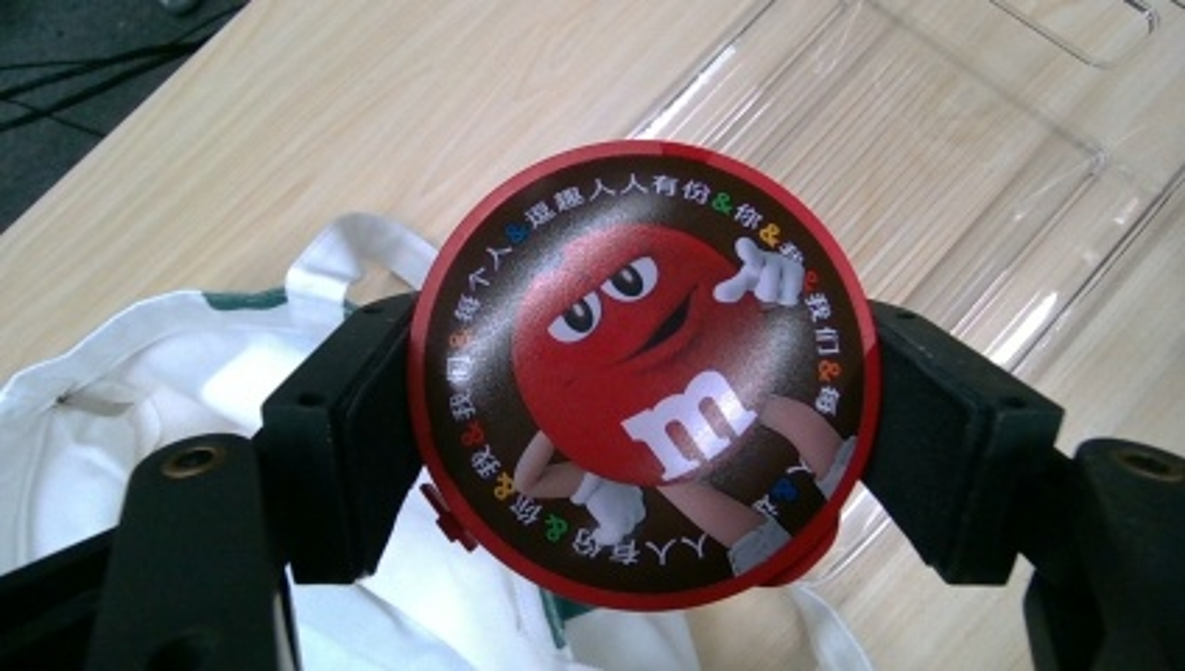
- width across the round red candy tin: 0.067 m
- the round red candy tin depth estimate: 0.088 m
